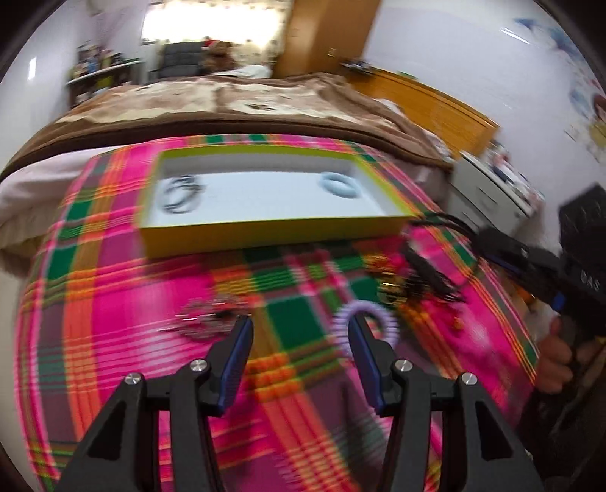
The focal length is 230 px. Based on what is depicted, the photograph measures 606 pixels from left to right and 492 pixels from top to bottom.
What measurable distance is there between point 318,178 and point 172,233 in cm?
21.5

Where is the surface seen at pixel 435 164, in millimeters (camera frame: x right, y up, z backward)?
(535, 379, -750)

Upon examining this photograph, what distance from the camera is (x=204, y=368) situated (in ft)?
0.237

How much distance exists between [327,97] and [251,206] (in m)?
1.440

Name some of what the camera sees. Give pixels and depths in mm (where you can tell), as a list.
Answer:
- silvery bracelet [206, 322]
- purple spiral ring [383, 322]
- yellow-green tray [265, 231]: 185 mm
- dark bracelet [182, 193]
- pale blue ring [341, 184]
- brown blanket [246, 98]: 860 mm

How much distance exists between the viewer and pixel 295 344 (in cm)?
15.0

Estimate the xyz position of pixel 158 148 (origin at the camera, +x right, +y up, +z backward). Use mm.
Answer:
(-218, 172, -281)

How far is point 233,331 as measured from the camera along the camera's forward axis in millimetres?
100

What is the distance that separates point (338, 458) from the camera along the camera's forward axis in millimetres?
101

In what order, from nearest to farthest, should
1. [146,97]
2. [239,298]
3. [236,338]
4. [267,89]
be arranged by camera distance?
[236,338] < [239,298] < [146,97] < [267,89]

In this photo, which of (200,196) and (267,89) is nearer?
(200,196)

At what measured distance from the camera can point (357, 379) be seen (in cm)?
14.1

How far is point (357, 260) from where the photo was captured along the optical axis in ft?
0.718

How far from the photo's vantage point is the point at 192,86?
3.028 ft

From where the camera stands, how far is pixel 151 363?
113mm

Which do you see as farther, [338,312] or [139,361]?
[338,312]

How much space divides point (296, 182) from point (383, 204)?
11.8 centimetres

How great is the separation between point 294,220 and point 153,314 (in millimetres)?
129
